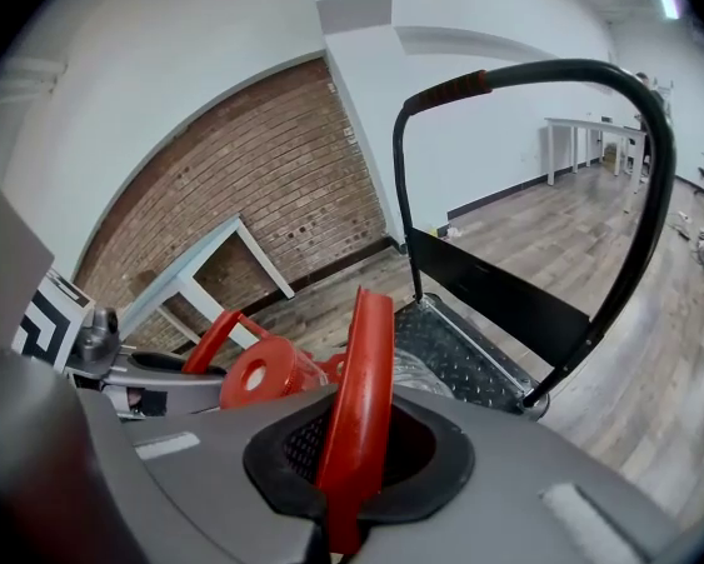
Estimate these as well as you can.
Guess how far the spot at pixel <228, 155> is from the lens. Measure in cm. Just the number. 93.0
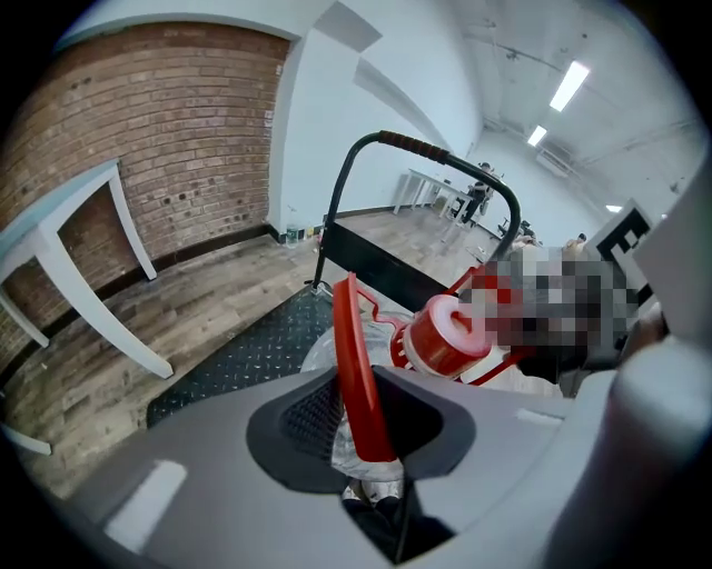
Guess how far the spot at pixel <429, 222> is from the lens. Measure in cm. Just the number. 279.5
